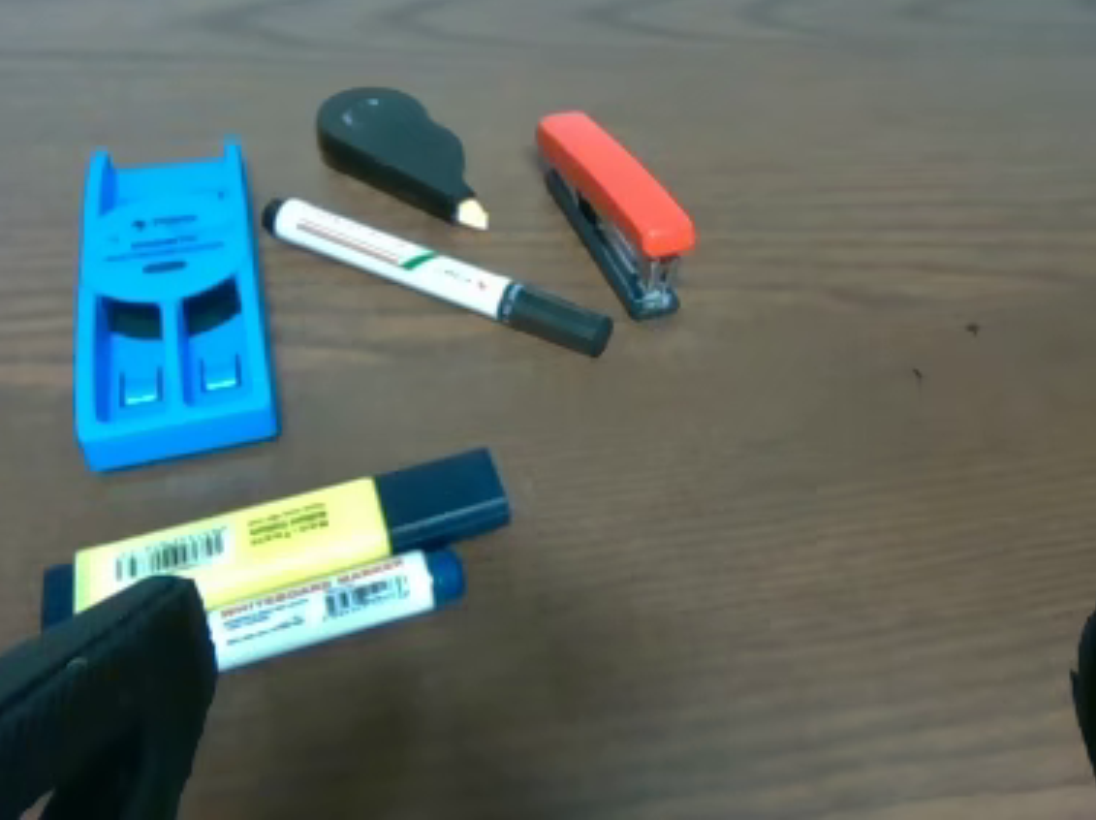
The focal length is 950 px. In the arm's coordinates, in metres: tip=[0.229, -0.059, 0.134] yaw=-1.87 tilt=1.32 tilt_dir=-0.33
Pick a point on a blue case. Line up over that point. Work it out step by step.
Blue case: pixel (175, 385)
Spot straight below the gripper: below the picture
Gap right in the picture ≈ -0.122 m
Gap up in the picture ≈ 0.141 m
Picture right, in the arm's axes = (cos(yaw), sin(yaw)) = (cos(-1.87), sin(-1.87)) = (-0.295, -0.956)
Picture up, in the arm's axes = (-sin(yaw), cos(yaw)) = (0.956, -0.295)
Move = gap right * picture right + gap up * picture up = -0.122 * (-0.295, -0.956) + 0.141 * (0.956, -0.295) = (0.171, 0.075) m
Target = tip + move = (0.229, -0.059) + (0.171, 0.075) = (0.400, 0.016) m
Length of the move = sqrt(0.171^2 + 0.075^2) = 0.187 m
Lined up before the move (within 0.02 m)? 0.187 >= 0.02, so no
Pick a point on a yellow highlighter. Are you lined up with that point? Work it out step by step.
Yellow highlighter: pixel (271, 545)
Spot straight below the gripper: below the picture
Gap right in the picture ≈ -0.081 m
Gap up in the picture ≈ 0.092 m
Picture right, in the arm's axes = (cos(yaw), sin(yaw)) = (cos(-1.87), sin(-1.87)) = (-0.295, -0.956)
Picture up, in the arm's axes = (-sin(yaw), cos(yaw)) = (0.956, -0.295)
Move = gap right * picture right + gap up * picture up = -0.081 * (-0.295, -0.956) + 0.092 * (0.956, -0.295) = (0.112, 0.050) m
Target = tip + move = (0.229, -0.059) + (0.112, 0.050) = (0.341, -0.009) m
Length of the move = sqrt(0.112^2 + 0.050^2) = 0.123 m
Lined up (within 0.02 m)? 0.123 >= 0.02, so no
